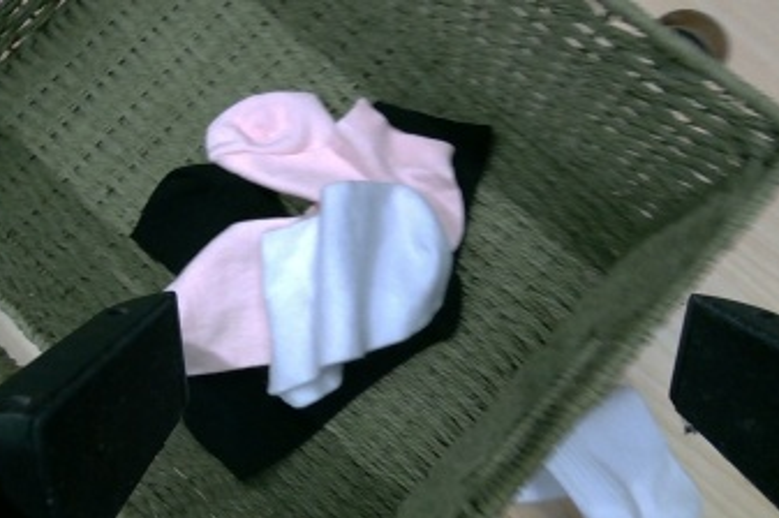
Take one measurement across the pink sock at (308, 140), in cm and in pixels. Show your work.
True size: about 14.6 cm
Opposite edges: (226, 114), (458, 190)
Apparent size = sqrt((458 - 226)^2 + (190 - 114)^2) = 244 px
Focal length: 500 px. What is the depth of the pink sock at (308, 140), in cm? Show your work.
Depth = focal length * true size / apparent size = 500 * 14.6 / 244 = 29.9 cm
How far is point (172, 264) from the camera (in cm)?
28.9
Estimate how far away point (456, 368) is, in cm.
27.8
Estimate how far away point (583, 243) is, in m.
0.284
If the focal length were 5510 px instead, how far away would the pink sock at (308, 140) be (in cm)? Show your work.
Depth = focal length * true size / apparent size = 5510 * 14.6 / 244 = 329.7 cm
